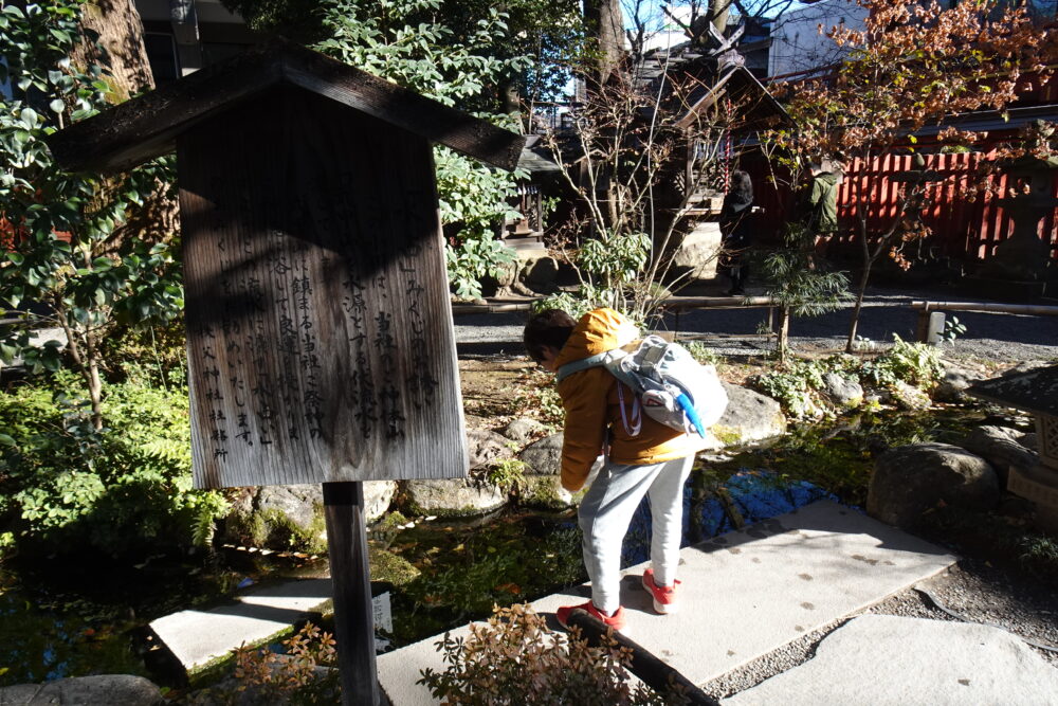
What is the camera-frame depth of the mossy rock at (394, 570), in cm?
443.8
